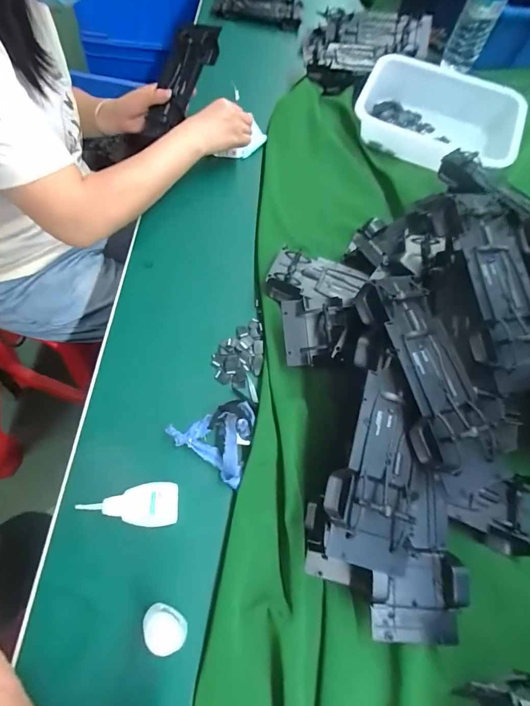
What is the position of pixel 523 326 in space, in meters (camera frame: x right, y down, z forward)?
(0.240, -0.028, 0.383)

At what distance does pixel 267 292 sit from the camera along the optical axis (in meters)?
0.462

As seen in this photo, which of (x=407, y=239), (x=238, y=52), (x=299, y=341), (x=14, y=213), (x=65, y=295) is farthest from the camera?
(x=238, y=52)

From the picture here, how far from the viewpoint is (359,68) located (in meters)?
0.668

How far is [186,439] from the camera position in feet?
1.296

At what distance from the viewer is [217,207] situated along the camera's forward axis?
22.28 inches

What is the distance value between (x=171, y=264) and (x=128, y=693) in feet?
1.464

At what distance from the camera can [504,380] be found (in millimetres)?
369

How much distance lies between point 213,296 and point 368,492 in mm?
355

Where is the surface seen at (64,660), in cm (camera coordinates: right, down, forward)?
(-15.4, 23.1, 31.1)

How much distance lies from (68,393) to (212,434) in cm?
67.0

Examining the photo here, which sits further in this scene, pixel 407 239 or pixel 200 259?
pixel 200 259

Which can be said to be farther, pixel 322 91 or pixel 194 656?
pixel 322 91

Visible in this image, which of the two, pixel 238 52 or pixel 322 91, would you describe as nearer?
pixel 322 91

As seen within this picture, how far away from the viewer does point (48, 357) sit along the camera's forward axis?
1041 millimetres

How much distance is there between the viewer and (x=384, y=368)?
36.2cm

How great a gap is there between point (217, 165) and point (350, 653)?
1.957ft

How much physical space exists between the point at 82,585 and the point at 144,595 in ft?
0.170

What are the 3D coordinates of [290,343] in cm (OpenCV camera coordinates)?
(2.6, -1.3, 42.7)

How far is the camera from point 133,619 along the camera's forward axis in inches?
13.11

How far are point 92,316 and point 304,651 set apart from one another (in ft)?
1.758

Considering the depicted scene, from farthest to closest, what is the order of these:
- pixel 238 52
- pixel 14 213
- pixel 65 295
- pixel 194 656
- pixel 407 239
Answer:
pixel 238 52, pixel 65 295, pixel 14 213, pixel 407 239, pixel 194 656

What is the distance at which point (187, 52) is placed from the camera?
549 millimetres
